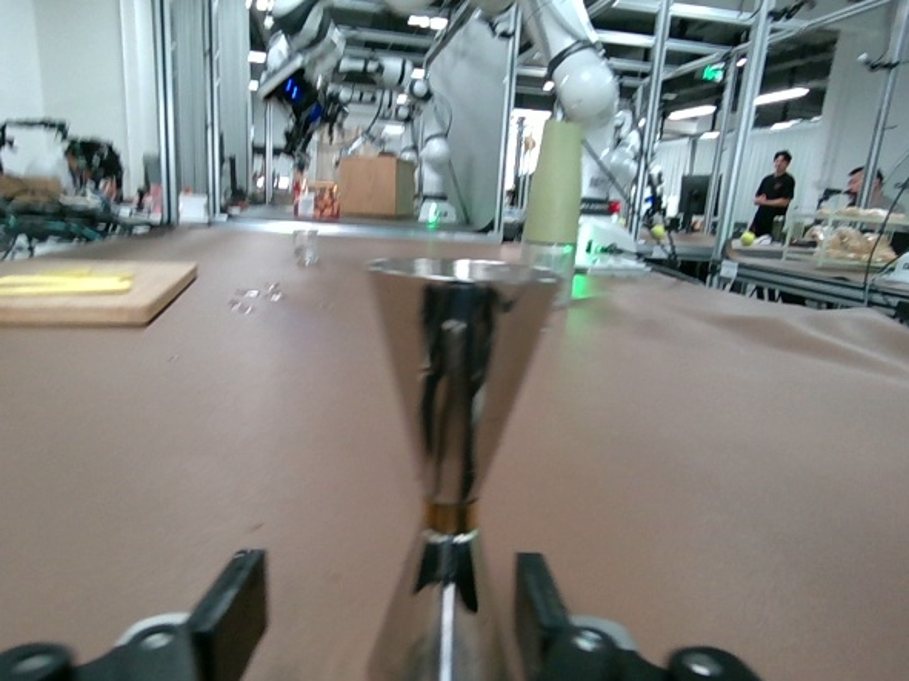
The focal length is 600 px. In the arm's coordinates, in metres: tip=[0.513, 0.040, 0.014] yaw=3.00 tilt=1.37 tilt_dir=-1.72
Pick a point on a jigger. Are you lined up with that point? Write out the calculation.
Jigger: at (462, 320)
Going straight down, the gripper lands at: (390, 576)
Gap right in the picture ~ 0.014 m
Gap up in the picture ~ -0.015 m (measured parallel to the ground, though from here the point appears above the landing spot)
Picture right, in the arm's axes = (cos(yaw), sin(yaw)) = (cos(3.00), sin(3.00)) = (-0.990, 0.141)
Picture up, in the arm's axes = (-sin(yaw), cos(yaw)) = (-0.141, -0.990)
Move = gap right * picture right + gap up * picture up = 0.014 * (-0.990, 0.141) + (-0.015) * (-0.141, -0.990) = (-0.012, 0.017) m
New position = tip + move = (0.513, 0.040) + (-0.012, 0.017) = (0.501, 0.057) m
Distance to move = sqrt((-0.012)**2 + 0.017**2) = 0.021 m
Lined up (within 0.02 m)? 0.021 >= 0.02, so no
